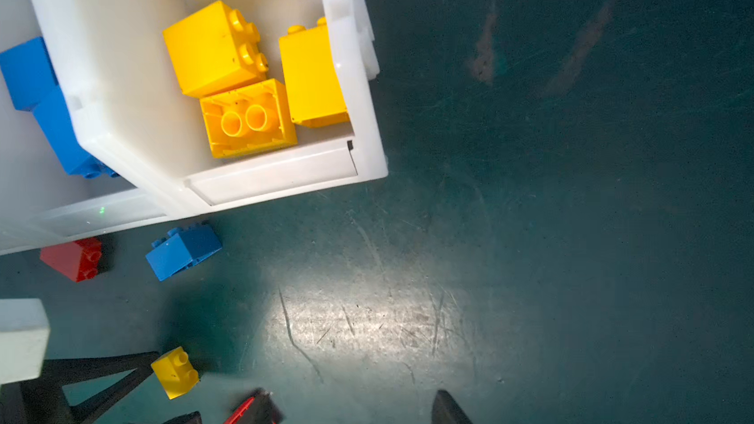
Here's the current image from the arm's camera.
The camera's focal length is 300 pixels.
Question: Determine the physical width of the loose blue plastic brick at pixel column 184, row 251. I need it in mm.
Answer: 25

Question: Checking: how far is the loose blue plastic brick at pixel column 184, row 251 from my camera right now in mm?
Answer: 193

